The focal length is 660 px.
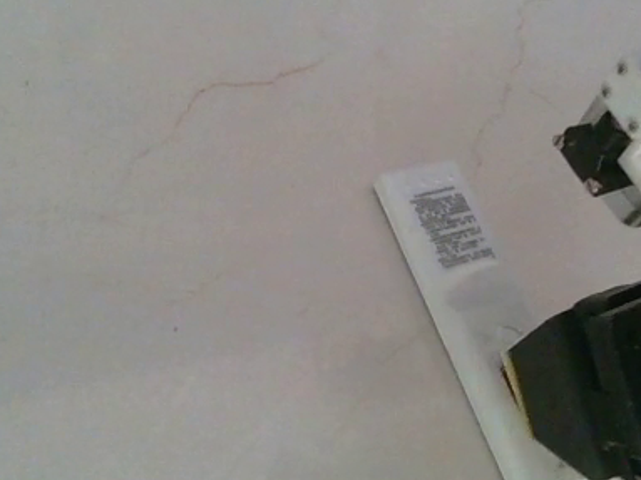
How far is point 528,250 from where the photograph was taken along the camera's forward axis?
1.168 ft

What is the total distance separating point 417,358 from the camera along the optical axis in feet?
1.02

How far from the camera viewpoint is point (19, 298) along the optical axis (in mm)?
279

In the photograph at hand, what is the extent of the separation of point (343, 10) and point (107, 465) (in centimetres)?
28.3

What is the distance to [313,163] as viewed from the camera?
1.133 feet

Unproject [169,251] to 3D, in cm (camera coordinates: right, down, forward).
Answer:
(-6.8, 0.6, 30.4)

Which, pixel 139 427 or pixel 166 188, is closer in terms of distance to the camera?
pixel 139 427

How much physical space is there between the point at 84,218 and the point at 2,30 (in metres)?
0.11

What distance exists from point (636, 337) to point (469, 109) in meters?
0.24

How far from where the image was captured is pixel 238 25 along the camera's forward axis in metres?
0.37

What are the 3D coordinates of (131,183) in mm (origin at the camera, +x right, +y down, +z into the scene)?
(-87, -26, 315)

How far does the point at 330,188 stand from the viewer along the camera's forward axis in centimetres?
34.1

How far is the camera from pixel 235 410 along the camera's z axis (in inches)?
10.99

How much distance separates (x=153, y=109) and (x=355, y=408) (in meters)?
0.18

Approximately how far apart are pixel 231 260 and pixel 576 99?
0.836 ft

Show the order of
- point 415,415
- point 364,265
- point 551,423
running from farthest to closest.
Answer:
point 364,265
point 415,415
point 551,423

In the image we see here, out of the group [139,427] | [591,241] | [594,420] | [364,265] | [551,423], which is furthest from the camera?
[591,241]

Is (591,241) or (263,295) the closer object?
(263,295)

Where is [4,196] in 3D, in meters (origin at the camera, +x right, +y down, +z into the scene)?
(-0.136, -0.018, 0.297)

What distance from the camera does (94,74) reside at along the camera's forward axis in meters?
0.34

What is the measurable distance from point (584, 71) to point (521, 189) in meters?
0.12

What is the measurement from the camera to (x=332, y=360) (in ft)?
0.98
